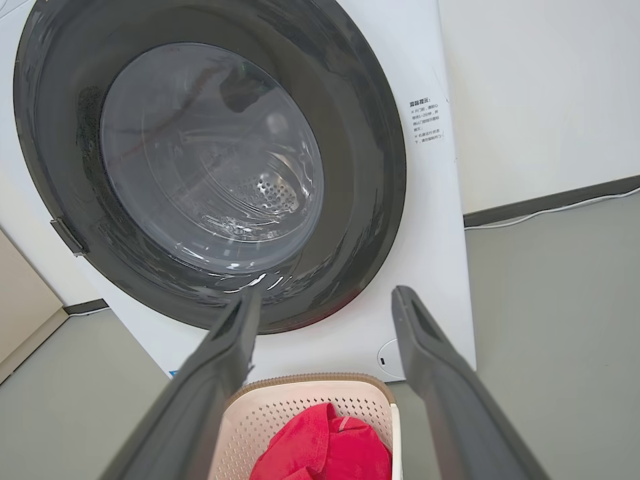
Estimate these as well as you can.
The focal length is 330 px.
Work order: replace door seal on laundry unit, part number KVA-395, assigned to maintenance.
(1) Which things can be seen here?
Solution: A washing machine, a basket, red cloth, a gripper's two fingers, a cable, and a grey floor are in view.
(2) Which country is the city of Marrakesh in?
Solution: Marrakesh is in Morocco.
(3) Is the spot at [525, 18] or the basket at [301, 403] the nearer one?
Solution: The basket at [301, 403]
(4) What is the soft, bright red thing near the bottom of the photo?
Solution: A piece of red cloth
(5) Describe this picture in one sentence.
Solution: A gripper reaches toward a white front-loading washing machine with a dark round door, with a basket holding red fabric in front of it.
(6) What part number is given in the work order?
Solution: KVA-395
